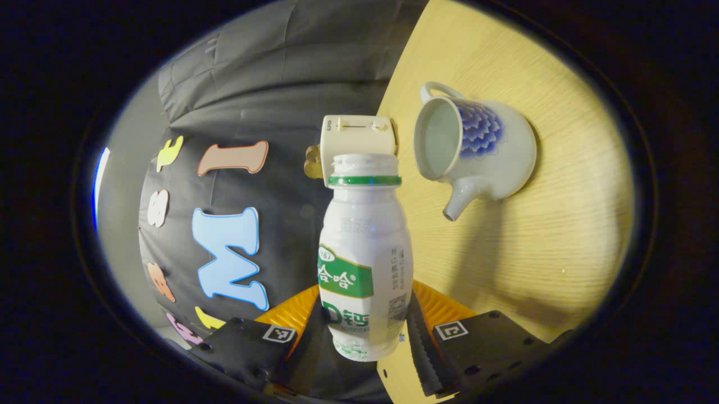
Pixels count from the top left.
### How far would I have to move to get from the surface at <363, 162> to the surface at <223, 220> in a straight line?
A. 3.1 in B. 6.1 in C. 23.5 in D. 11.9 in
C.

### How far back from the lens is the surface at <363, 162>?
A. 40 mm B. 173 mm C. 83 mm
C.

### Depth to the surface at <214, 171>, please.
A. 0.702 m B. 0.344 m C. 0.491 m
C.

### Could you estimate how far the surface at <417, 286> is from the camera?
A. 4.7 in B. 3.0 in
A.

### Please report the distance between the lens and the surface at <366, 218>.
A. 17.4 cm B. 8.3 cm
B.

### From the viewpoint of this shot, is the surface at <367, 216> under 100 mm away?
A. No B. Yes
B.

